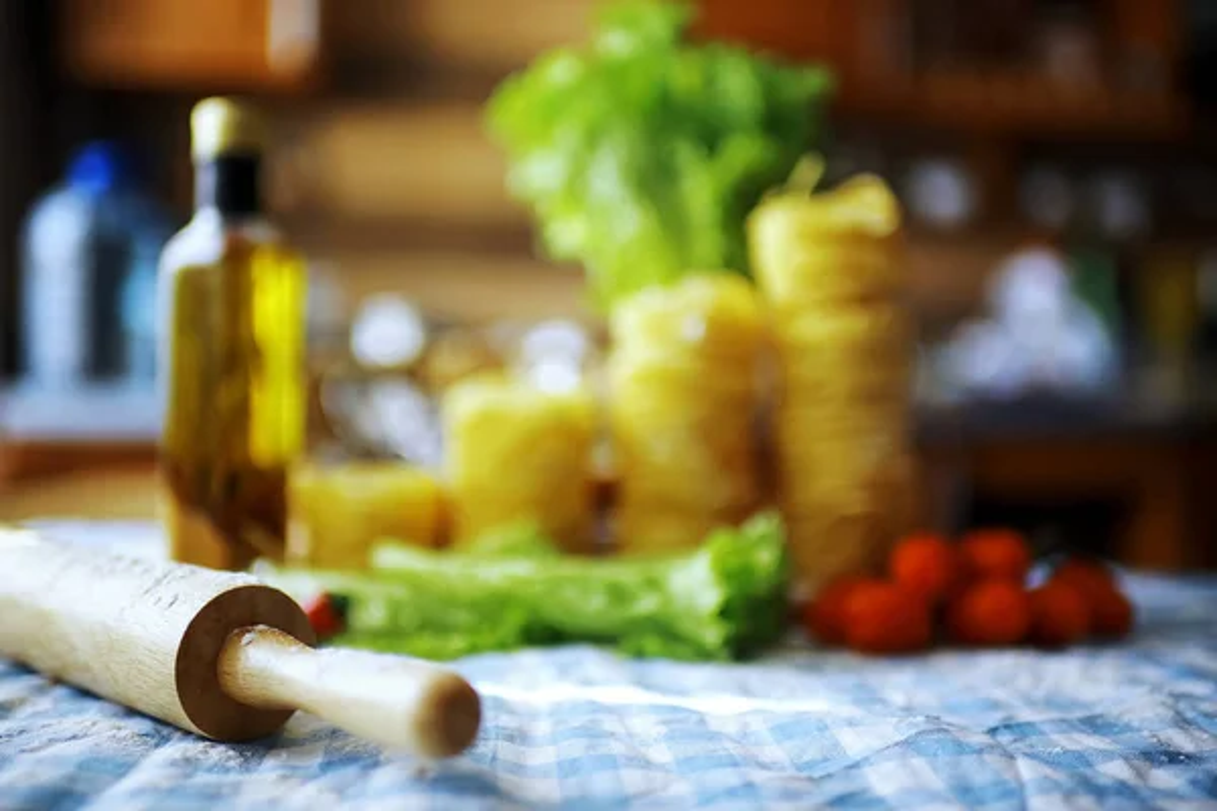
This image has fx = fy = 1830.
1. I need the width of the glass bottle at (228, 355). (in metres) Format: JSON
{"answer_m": 0.074}
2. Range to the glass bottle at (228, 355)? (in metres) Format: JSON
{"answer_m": 0.975}
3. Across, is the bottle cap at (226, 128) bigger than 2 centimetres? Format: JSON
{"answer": true}
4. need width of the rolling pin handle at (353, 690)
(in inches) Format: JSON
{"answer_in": 1.2}
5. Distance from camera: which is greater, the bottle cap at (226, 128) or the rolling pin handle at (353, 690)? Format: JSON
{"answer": "bottle cap"}
